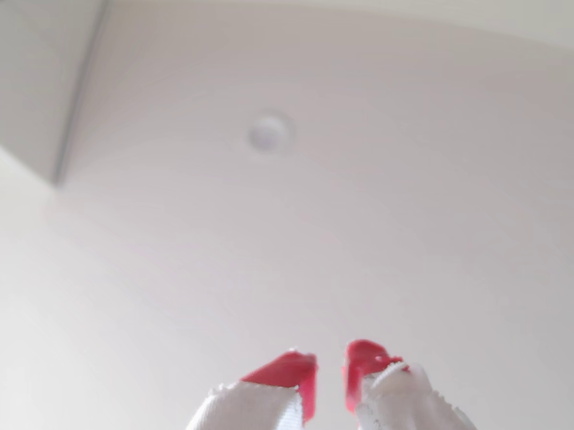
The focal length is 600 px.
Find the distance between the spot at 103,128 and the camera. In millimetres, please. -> Somewhere near 859mm.
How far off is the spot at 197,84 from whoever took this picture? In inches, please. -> The depth is 34.4in.
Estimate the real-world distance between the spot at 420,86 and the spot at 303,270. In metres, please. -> They're about 0.332m apart.
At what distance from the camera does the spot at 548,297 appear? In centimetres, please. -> I'd estimate 78.0cm.
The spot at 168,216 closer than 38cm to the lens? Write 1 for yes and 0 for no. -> 0
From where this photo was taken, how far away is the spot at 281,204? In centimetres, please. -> 82.8cm from the camera.
